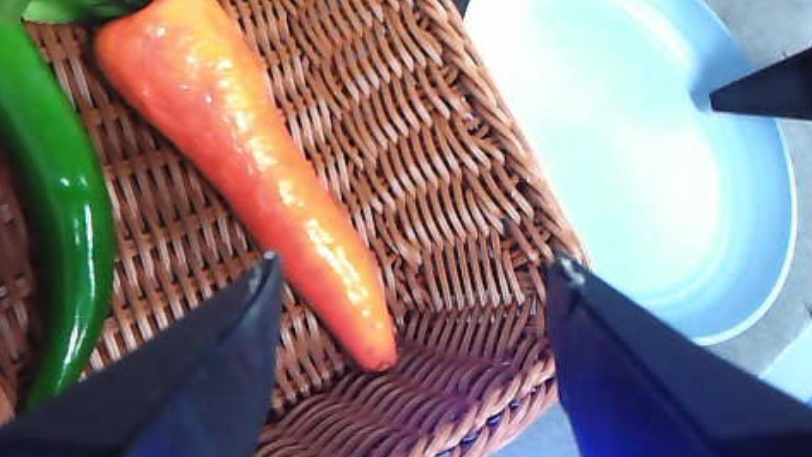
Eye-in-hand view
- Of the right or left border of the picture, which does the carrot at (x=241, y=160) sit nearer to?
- left
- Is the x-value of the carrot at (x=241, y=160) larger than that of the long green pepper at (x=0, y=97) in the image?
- yes
